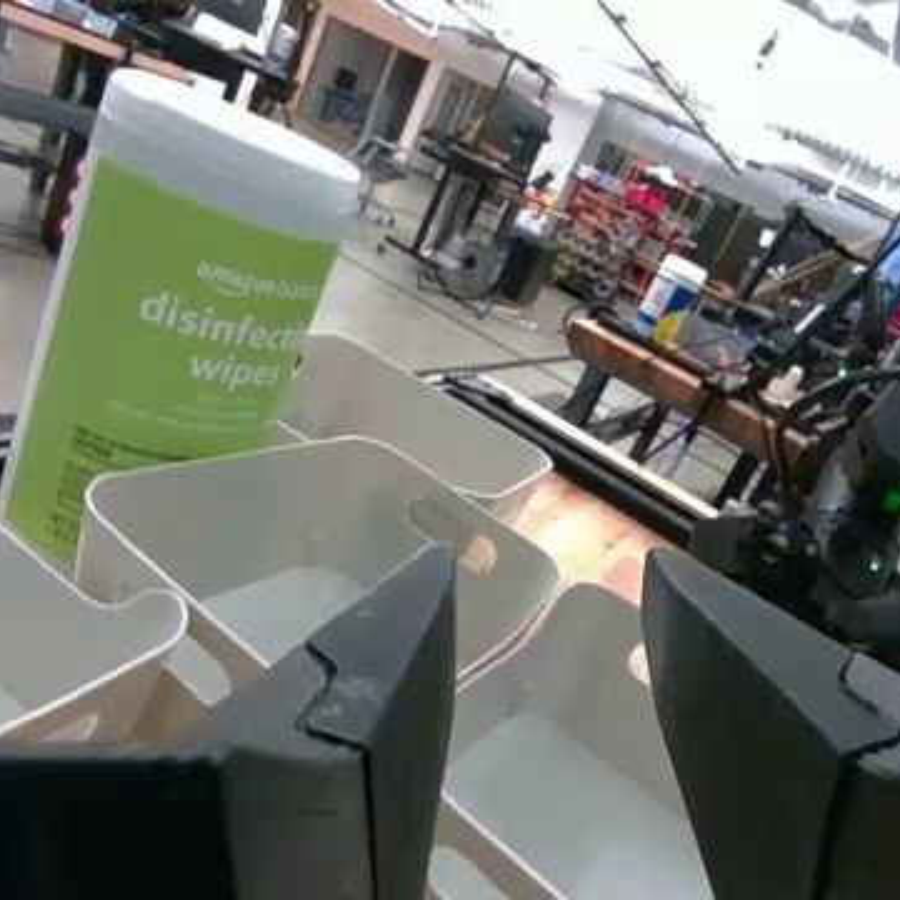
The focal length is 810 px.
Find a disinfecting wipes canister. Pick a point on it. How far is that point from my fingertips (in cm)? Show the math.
Where the fingertips would meet: at (558, 598), depth ≈ 11.0 cm
Disinfecting wipes canister: at (191, 298), depth ≈ 31.0 cm
Forward = object depth - fingertip depth = 31.0 - 11.0 = 20.0 cm
Right of the fingertips ≈ -12.2 cm
Down from the fingertips ≈ -8.0 cm
Distance = sqrt(forward^2 + right^2 + down^2) = sqrt(20.0^2 + (-12.2)^2 + (-8.0)^2) = 24.8 cm
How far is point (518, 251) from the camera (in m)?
5.02
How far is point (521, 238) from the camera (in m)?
5.01
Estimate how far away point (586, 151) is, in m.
4.94
